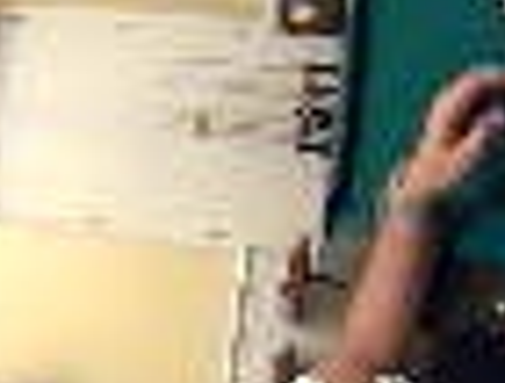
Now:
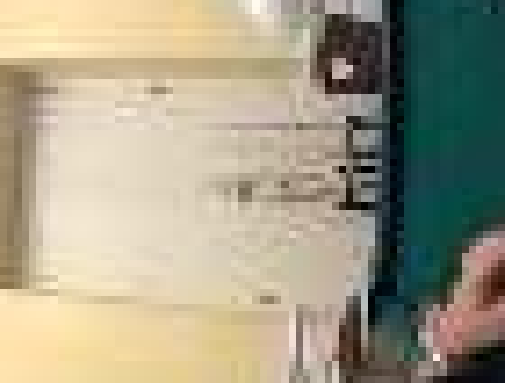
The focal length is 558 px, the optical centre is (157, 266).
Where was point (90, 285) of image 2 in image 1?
[42, 218]
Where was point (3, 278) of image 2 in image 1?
out of view
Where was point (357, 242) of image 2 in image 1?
[310, 185]
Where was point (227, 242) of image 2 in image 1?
[182, 178]
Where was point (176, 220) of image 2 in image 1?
[132, 155]
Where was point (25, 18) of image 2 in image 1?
out of view
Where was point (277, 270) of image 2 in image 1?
[231, 208]
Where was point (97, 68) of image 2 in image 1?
[60, 1]
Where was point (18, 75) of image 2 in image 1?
out of view
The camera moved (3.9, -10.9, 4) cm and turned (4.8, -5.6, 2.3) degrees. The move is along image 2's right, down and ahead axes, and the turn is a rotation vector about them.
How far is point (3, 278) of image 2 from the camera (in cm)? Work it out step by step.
Same point in image 1: out of view, so can't triangulate
Depth ≈ 356.0 cm
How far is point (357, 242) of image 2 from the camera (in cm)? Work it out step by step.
Same point in image 1: (310, 185)
Lens distortion: too large to triangulate
Depth ≈ 307.2 cm
